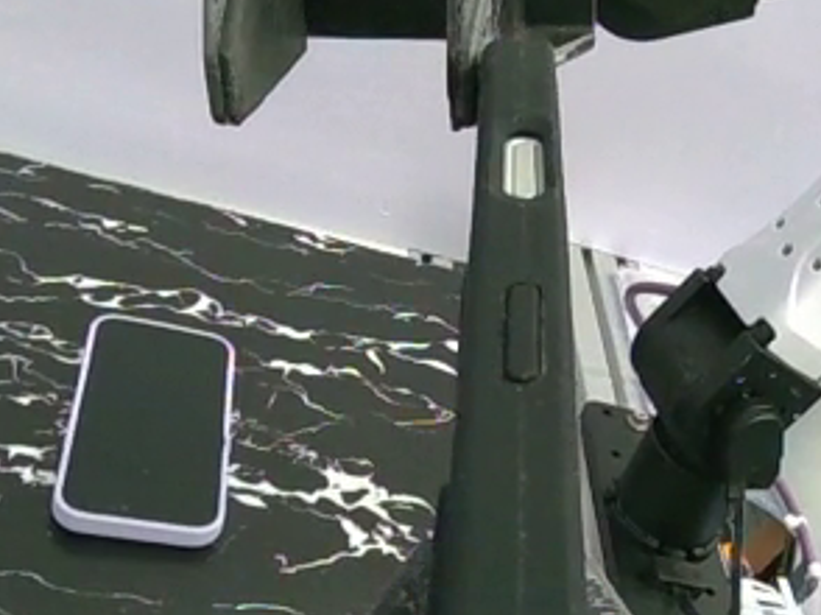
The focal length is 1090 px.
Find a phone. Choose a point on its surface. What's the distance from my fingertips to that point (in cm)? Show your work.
Where the fingertips would meet: pixel (515, 582), depth: about 14.9 cm
Phone: pixel (143, 459), depth: about 51.8 cm
Forward = object depth - fingertip depth = 51.8 - 14.9 = 36.9 cm
Right of the fingertips: about -18.2 cm
Down from the fingertips: about -1.0 cm
Total distance = sqrt(forward^2 + right^2 + down^2) = sqrt(36.9^2 + (-18.2)^2 + (-1.0)^2) = 41.2 cm
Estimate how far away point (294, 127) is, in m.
0.762
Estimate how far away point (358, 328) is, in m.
0.681
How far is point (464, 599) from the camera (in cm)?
8.7
